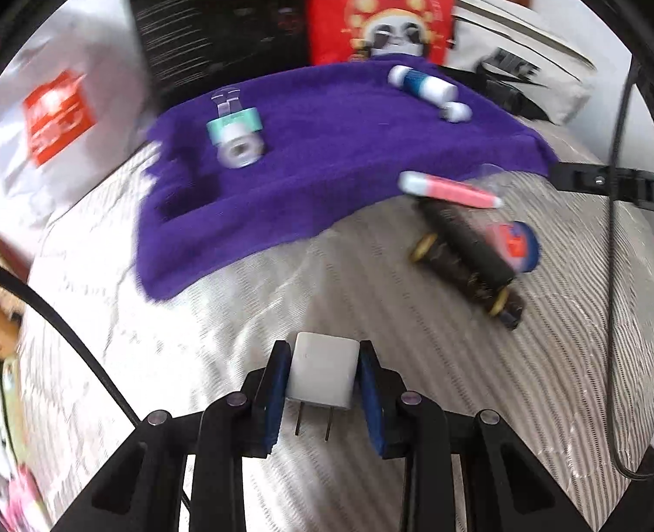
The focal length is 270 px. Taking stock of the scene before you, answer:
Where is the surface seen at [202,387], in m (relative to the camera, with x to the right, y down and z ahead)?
(-0.064, 0.062, 0.116)

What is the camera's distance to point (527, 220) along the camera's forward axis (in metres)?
0.169

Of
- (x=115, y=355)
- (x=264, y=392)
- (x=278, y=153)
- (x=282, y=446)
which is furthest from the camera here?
(x=278, y=153)

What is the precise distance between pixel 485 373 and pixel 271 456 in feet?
0.378

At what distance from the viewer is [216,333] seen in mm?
132

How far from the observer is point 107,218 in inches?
7.48

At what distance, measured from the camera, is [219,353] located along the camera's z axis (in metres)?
0.126

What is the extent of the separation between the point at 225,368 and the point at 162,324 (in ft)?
0.169

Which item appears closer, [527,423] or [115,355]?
[527,423]

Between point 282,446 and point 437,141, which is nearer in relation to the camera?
point 282,446

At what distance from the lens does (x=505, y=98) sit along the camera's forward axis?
10.88 inches

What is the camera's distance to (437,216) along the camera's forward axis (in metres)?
0.151

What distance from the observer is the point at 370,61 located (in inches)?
10.39

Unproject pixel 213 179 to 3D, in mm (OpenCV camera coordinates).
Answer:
(-89, -69, 189)

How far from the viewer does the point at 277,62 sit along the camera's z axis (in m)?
0.264

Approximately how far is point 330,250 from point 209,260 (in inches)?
2.82

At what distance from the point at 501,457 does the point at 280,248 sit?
14.9 centimetres
